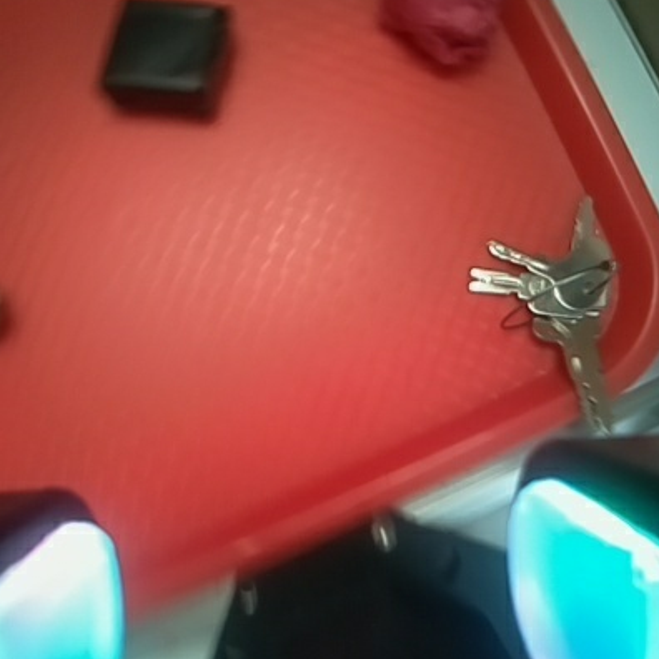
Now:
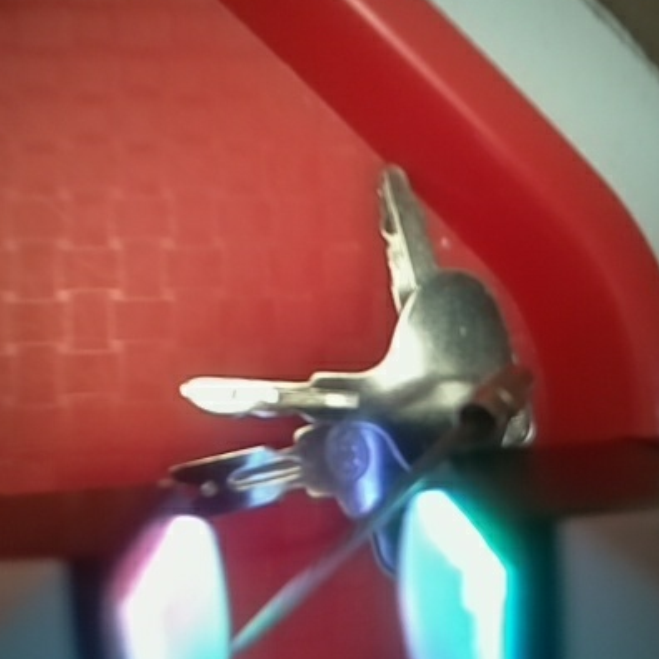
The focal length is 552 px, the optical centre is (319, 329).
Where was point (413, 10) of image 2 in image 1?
[618, 146]
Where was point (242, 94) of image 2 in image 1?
[541, 151]
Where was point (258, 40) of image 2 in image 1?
[555, 134]
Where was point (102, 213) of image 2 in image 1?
[478, 175]
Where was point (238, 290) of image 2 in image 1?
[515, 220]
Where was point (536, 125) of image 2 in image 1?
[647, 199]
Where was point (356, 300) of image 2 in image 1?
[556, 241]
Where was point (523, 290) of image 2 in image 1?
[621, 260]
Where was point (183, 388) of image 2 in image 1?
[484, 245]
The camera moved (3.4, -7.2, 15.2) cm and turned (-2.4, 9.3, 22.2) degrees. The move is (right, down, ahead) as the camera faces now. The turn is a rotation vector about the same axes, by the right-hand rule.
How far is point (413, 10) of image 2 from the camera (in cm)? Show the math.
Same point in image 1: (618, 146)
Lens distortion: too large to triangulate
Estimated depth ≈ 7.9 cm
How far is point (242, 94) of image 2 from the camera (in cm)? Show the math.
Same point in image 1: (541, 151)
Lens distortion: small
Without the rotation = (541, 151) rotated by (2.4, -9.3, -22.2) degrees = (363, 81)
Disparity in x = 363 - 242 = 121 px
Pixels from centre = 363 - 319 = 44 px
Depth = (focal length × move right - pixels from centre × move ahead) / disparity = (552 × 3.4 - 44 × 15.2) / 121 = (1876.8 - 668.8) / 121 = 1208 / 121 = 10.0 cm
